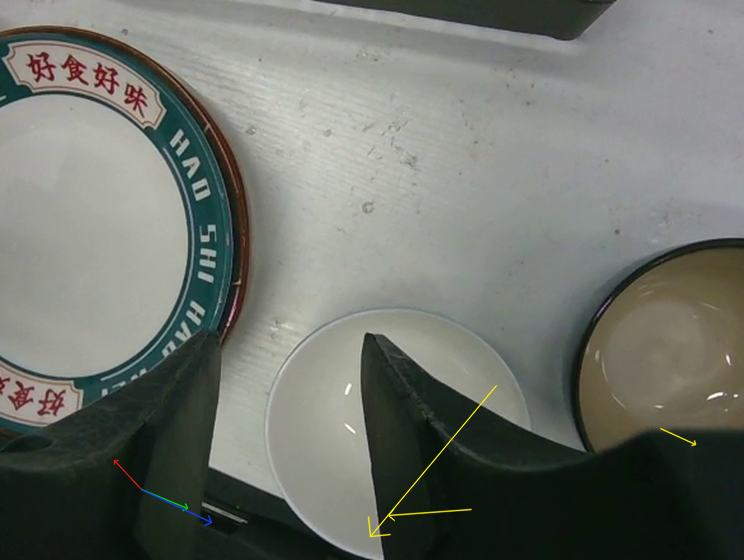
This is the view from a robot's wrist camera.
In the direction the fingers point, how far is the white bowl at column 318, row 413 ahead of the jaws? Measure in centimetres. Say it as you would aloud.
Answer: Five centimetres
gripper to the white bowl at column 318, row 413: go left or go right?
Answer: Right
